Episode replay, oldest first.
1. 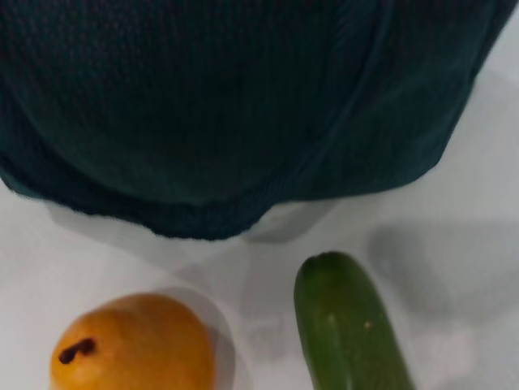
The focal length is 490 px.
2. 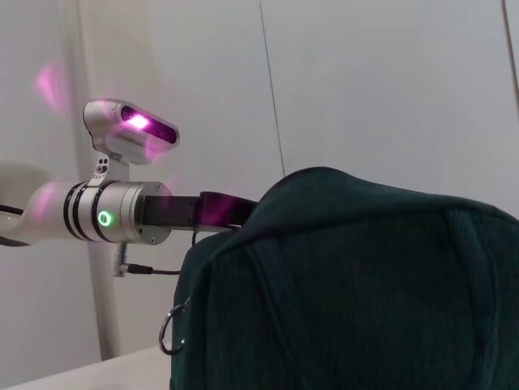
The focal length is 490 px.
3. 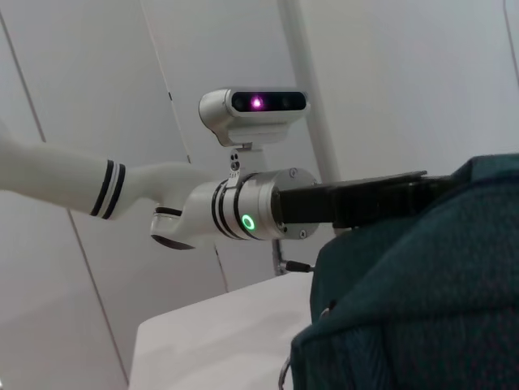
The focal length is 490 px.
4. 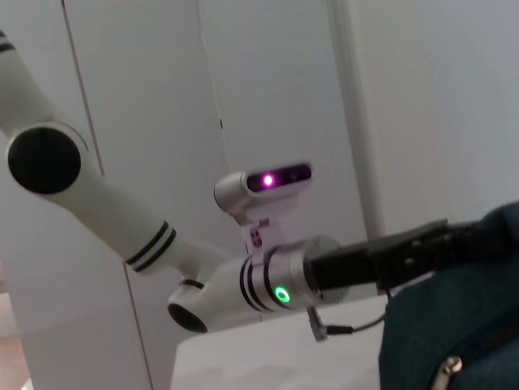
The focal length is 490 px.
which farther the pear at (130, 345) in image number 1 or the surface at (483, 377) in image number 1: the surface at (483, 377) in image number 1
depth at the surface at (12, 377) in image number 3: 1.283 meters
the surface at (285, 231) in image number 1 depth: 0.295 meters
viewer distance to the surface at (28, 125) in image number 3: 1.073 meters
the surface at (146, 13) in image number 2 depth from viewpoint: 0.924 meters
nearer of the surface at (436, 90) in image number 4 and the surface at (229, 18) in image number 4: the surface at (436, 90) in image number 4
